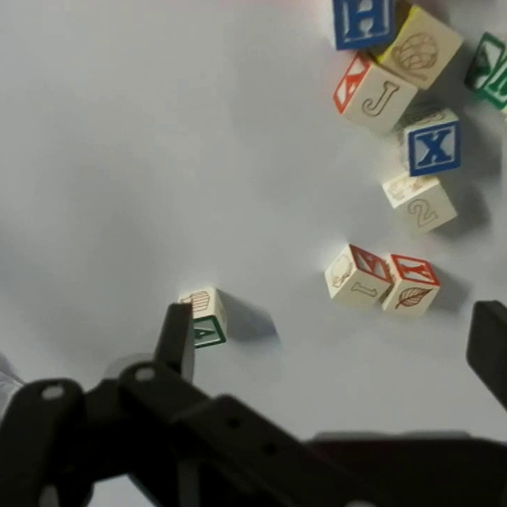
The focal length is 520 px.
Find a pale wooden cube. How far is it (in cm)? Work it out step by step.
Pixel: (372, 96)
Edges: (342, 78), (401, 115)
Size in pixels = √((401 - 342)² + (115 - 78)²) = 70 px
Real size ≈ 3.8 cm
Depth = focal length × real size / size in pixels = 520 × 3.8 / 70 = 28.2 cm
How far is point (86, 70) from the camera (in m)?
0.290
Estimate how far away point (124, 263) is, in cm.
37.2
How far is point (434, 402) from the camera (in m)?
0.472
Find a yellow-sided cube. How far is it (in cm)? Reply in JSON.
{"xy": [417, 57], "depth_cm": 25.7}
